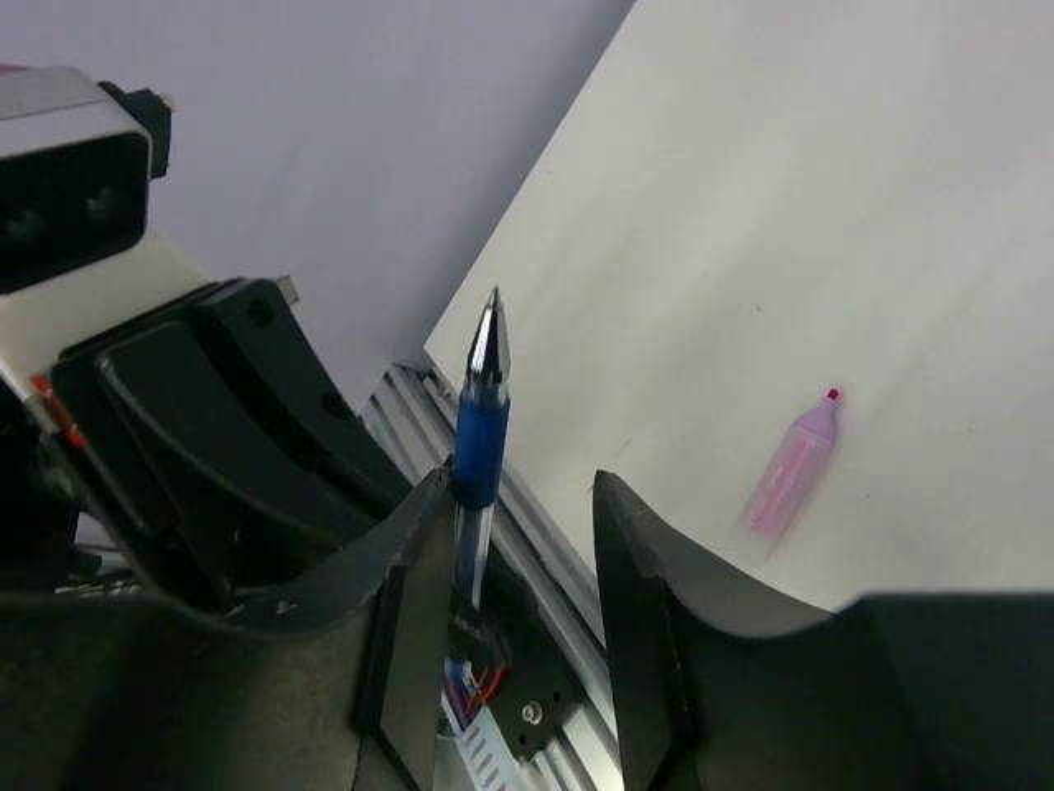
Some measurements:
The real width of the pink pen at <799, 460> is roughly 2.5 centimetres.
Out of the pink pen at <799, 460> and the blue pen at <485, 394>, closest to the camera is the blue pen.
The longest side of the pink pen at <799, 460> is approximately 10.2 centimetres.
